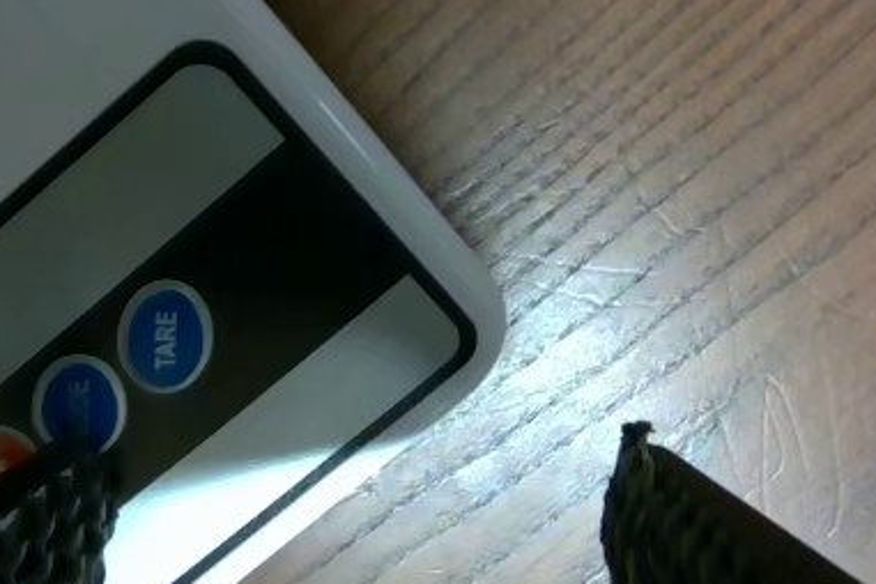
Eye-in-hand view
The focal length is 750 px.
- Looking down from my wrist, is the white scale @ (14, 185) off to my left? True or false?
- true
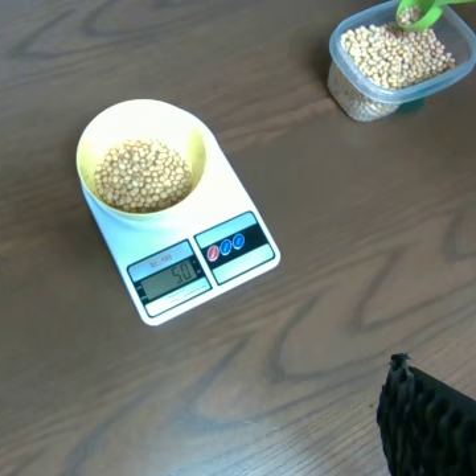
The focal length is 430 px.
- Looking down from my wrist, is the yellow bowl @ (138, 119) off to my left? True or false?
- true
